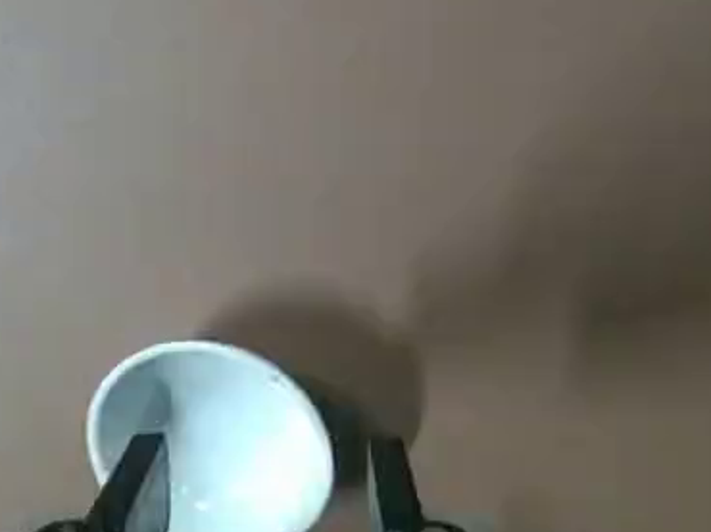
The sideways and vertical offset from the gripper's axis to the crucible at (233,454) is 1.4 cm to the left and 2.1 cm down.
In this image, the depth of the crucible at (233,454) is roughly 21.0 cm.
